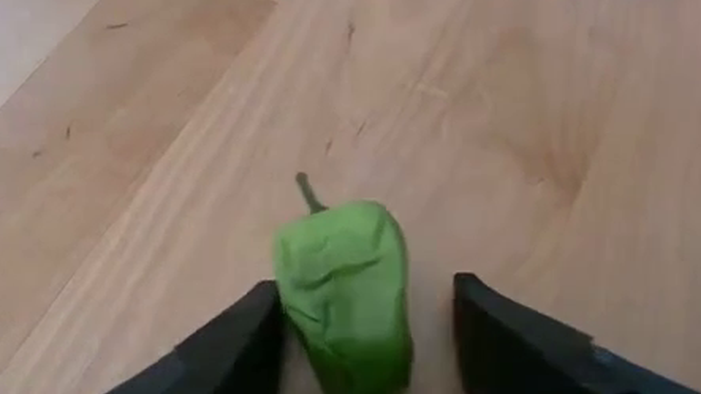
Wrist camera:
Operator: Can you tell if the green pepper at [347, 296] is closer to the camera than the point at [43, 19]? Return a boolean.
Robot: True
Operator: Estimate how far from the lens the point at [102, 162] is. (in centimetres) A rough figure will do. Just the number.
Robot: 12
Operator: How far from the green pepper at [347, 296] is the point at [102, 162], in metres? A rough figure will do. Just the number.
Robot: 0.07
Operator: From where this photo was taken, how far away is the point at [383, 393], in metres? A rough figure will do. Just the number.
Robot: 0.09
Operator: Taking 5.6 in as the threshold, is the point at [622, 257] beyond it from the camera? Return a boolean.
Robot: False
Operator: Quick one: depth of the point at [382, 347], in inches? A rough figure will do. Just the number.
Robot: 3
